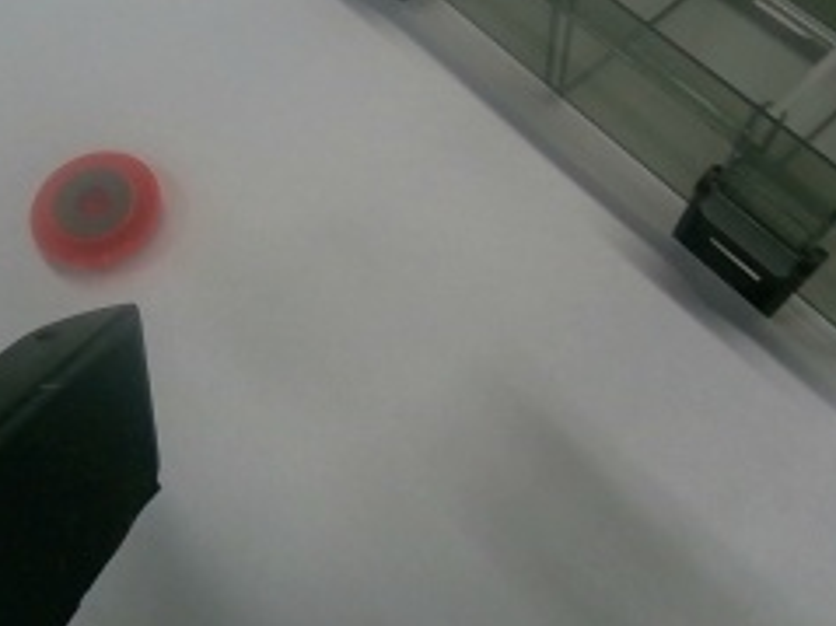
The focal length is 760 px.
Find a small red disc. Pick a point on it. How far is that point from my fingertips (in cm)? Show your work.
Where the fingertips would meet: pixel (510, 340), depth ≈ 11.2 cm
Small red disc: pixel (99, 201), depth ≈ 17.0 cm
Forward = object depth − fingertip depth = 17.0 − 11.2 = 5.8 cm
Right of the fingertips ≈ -8.7 cm
Down from the fingertips ≈ -2.8 cm
Total distance = √(forward² + right² + down²) = √(5.8² + (-8.7)² + (-2.8)²) = 10.8 cm
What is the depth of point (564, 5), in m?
0.15
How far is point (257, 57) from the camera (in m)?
0.19
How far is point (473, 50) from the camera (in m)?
0.19
